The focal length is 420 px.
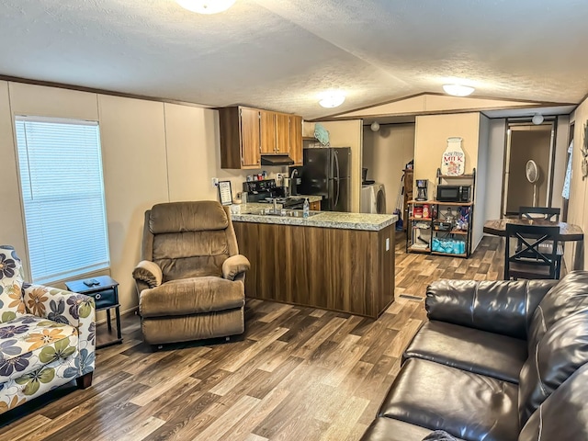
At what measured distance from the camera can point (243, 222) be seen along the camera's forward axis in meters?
4.53

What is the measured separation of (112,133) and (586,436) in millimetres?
3940

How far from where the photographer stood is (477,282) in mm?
2646

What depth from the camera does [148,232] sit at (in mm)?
3857

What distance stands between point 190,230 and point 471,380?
2.83m

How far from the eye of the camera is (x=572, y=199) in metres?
5.04

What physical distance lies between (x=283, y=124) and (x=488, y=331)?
4026 mm

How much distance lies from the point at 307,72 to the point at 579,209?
3187 mm

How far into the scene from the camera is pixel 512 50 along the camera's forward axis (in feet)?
9.16

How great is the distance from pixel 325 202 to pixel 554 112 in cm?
369

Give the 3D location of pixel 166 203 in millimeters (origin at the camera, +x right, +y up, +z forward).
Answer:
(-1235, 165, 4066)

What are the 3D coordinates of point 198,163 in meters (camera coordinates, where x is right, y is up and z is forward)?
(-1.10, 0.66, 4.83)

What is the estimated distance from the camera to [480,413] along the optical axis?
65.3 inches

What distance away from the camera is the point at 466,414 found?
1.65m

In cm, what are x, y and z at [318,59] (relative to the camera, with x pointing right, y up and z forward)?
(21, 140, 365)

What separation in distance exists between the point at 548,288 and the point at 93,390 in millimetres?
2879

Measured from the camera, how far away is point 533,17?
6.88 feet

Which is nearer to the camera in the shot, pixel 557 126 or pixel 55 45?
pixel 55 45

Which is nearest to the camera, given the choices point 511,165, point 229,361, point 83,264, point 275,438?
point 275,438

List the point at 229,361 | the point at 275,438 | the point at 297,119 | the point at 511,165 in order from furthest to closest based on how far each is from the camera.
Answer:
1. the point at 511,165
2. the point at 297,119
3. the point at 229,361
4. the point at 275,438

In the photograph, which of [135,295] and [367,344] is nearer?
[367,344]

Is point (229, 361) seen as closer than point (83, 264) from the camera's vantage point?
Yes

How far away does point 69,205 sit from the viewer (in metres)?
3.61
